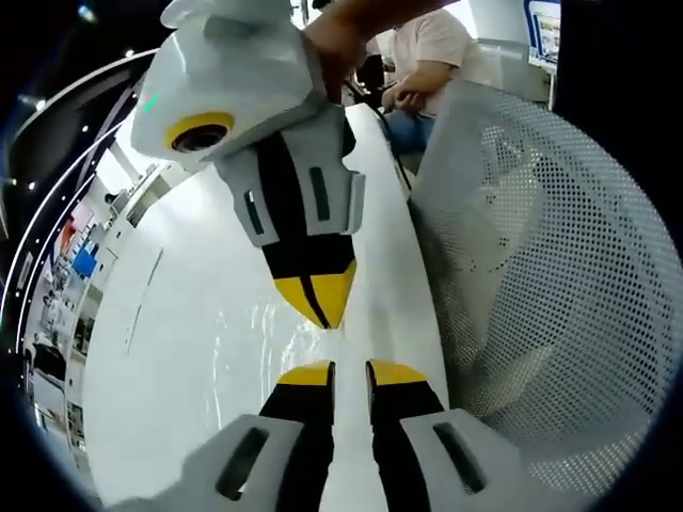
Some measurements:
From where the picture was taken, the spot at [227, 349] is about 23 centimeters away.
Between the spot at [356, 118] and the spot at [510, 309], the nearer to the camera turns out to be the spot at [510, 309].
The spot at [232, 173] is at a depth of 12 centimeters.
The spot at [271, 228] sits 13 centimeters from the camera.
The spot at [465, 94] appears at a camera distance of 15 centimeters.
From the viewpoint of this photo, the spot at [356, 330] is 20 centimeters away.
